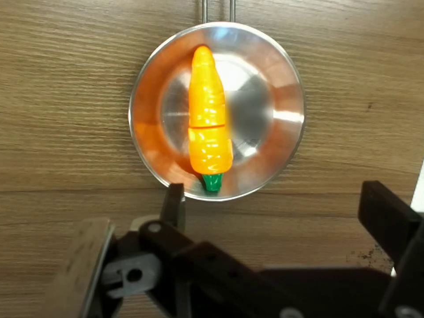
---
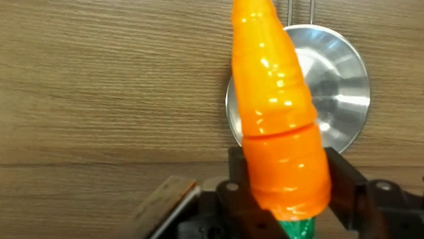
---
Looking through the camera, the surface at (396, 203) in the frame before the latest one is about 5 inches away.
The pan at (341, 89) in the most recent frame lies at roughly 14 inches from the camera.
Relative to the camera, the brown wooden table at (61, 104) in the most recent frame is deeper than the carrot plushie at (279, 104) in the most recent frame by 8 inches.
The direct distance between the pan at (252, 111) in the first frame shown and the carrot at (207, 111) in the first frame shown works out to 2 inches.
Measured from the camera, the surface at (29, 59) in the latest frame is 13 inches away.
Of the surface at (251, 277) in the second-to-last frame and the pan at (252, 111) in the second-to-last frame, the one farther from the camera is the pan at (252, 111) in the second-to-last frame.
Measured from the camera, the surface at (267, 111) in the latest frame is 6 inches away.
